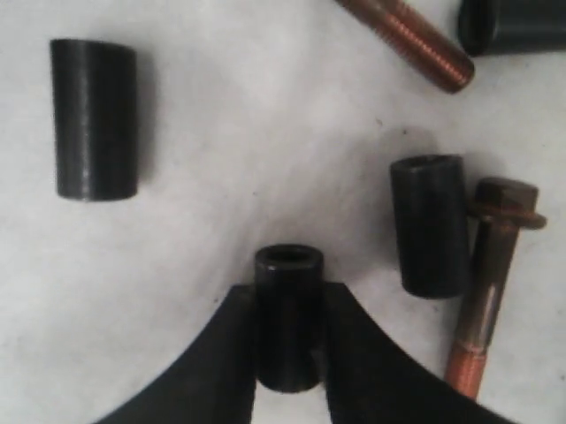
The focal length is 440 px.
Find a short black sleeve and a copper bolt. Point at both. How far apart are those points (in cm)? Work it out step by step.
Short black sleeve: pixel (290, 329), depth: about 10.5 cm
Copper bolt: pixel (491, 283), depth: about 11.5 cm
Offset in the image plane: about 5.3 cm
Depth offset = 11.5 - 10.5 = 1.0 cm
Total distance = sqrt(offset in the image plane^2 + depth offset^2) = sqrt(5.3^2 + 1.0^2) = 5.4 cm
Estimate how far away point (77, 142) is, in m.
0.10
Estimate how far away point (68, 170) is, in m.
0.10
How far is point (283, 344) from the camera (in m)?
0.11
